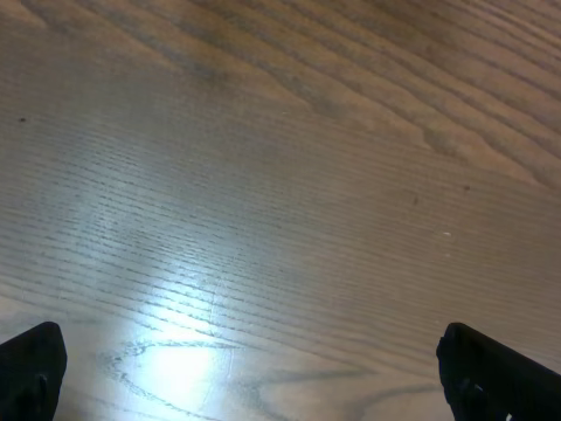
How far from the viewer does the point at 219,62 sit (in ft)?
0.746

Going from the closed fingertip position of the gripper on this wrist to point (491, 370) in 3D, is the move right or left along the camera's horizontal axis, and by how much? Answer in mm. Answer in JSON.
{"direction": "right", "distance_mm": 51}

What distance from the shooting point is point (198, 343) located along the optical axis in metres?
0.283

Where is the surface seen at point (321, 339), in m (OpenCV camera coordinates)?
(0.032, 0.101, 0.301)

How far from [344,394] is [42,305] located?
247 mm

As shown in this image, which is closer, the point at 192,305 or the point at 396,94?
the point at 396,94

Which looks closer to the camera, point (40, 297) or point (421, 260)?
point (40, 297)

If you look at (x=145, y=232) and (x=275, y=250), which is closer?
(x=145, y=232)

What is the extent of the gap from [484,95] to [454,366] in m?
0.226

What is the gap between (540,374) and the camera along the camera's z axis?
0.233 feet

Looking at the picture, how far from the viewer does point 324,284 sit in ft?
0.939

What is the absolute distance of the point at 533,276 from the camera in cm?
31.7

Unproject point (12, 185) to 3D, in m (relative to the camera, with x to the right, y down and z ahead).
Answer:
(-0.170, -0.016, 0.226)

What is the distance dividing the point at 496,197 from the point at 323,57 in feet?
0.536

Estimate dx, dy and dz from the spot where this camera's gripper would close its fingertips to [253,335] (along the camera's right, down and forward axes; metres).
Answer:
(-0.013, 0.061, 0.195)

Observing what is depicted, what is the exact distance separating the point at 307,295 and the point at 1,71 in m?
0.246

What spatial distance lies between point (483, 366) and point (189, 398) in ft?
0.889

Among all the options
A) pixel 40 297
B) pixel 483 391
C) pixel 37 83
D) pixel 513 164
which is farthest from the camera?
pixel 513 164

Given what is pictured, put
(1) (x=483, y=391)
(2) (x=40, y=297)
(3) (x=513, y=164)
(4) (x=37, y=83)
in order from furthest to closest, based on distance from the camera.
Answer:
(3) (x=513, y=164), (2) (x=40, y=297), (4) (x=37, y=83), (1) (x=483, y=391)

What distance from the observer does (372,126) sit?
0.842 feet

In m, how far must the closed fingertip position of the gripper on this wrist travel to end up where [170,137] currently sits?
0.173

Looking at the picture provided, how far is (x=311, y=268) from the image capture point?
0.280 meters

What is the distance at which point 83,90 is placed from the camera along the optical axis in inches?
8.58

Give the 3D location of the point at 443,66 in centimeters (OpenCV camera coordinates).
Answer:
(10.4, -9.3, 25.3)

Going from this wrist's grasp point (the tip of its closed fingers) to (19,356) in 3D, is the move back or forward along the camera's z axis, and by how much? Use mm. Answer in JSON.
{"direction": "back", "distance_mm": 22}

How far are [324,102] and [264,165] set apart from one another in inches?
2.18

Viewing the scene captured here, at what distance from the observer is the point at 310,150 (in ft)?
0.832
